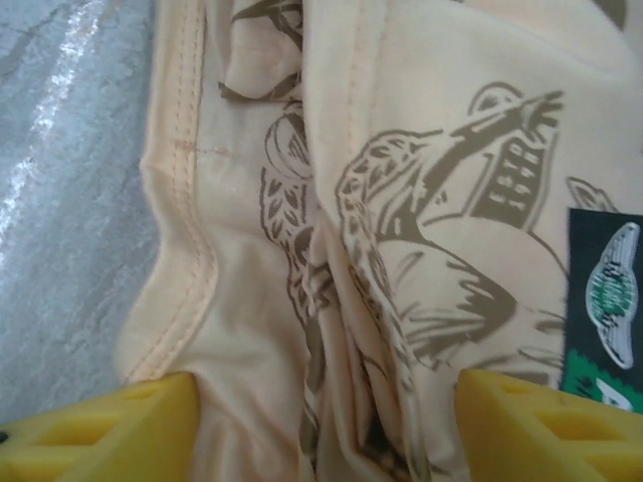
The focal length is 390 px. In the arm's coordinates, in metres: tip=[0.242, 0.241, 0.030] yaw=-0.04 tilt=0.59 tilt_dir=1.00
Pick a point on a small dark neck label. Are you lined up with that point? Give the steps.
Small dark neck label: at (603, 301)
Going straight down, the gripper lands at: (327, 389)
Error right in the picture ≈ 0.079 m
Error up in the picture ≈ 0.018 m
Picture right, in the arm's axes = (cos(yaw), sin(yaw)) = (cos(-0.04), sin(-0.04)) = (0.999, -0.040)
Picture up, in the arm's axes = (-sin(yaw), cos(yaw)) = (0.040, 0.999)
Move = error right · picture right + error up · picture up = 0.079 · (0.999, -0.040) + 0.018 · (0.040, 0.999) = (0.080, 0.015) m
New position = tip + move = (0.242, 0.241) + (0.080, 0.015) = (0.322, 0.256) m
Distance to move = √(0.080² + 0.015²) = 0.081 m
Lined up (within 0.02 m)? 0.081 ≥ 0.02, so no
